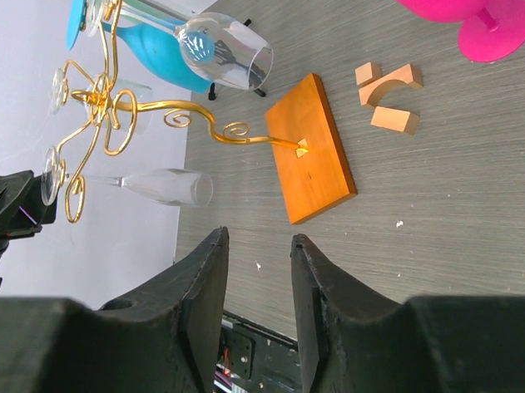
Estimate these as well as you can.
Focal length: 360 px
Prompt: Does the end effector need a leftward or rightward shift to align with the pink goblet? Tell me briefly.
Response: Right, no doubt.

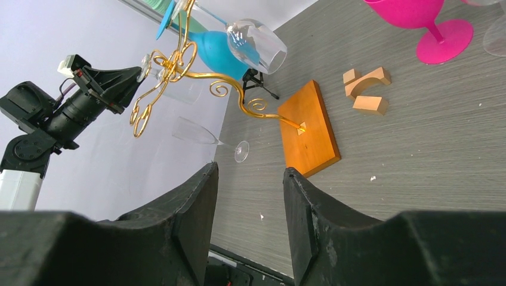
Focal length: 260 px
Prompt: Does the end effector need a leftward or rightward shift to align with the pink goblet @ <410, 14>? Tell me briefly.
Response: Right, no doubt.

